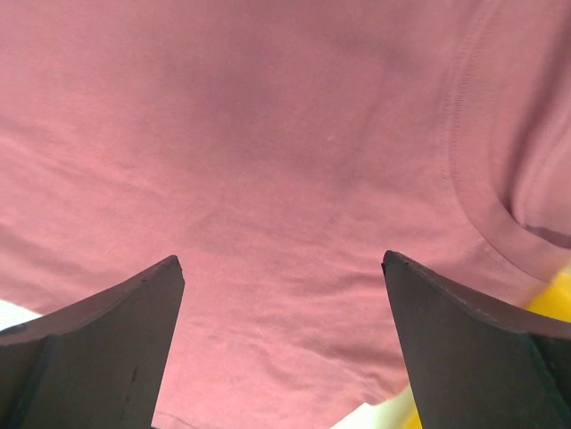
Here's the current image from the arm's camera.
The pink-red cloth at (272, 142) lies roughly 6 centimetres from the fingertips.
